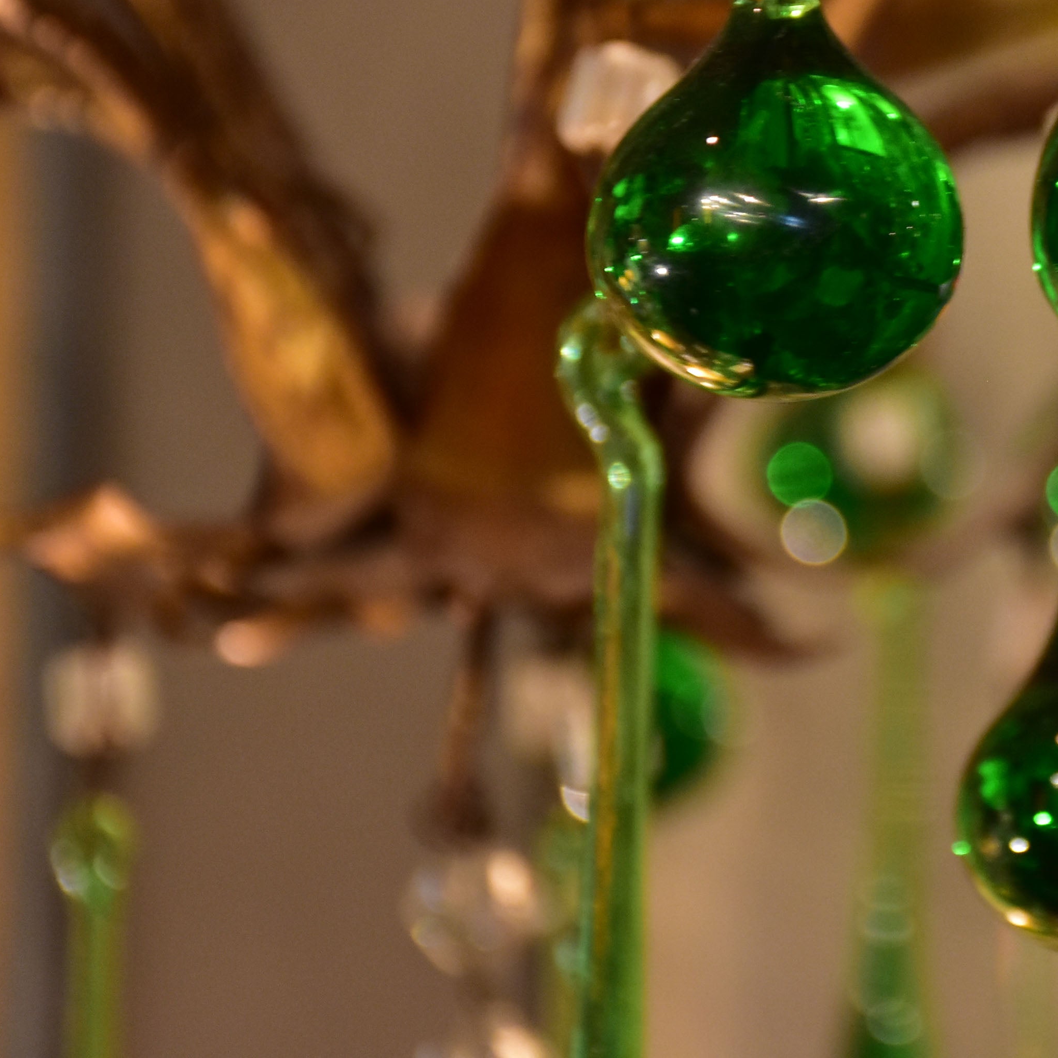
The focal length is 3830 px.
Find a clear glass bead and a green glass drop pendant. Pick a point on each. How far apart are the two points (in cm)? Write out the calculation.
Clear glass bead: pixel (475, 909), depth: about 45.8 cm
Green glass drop pendant: pixel (776, 162), depth: about 29.9 cm
Gap in the image plane: about 9.7 cm
Depth gap = 45.8 - 29.9 = 15.9 cm
Straight-line distance = sqrt(gap in the image plane^2 + depth gap^2) = sqrt(9.7^2 + 15.9^2) = 18.6 cm
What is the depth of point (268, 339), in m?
0.420
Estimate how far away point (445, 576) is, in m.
0.413
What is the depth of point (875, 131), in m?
0.304
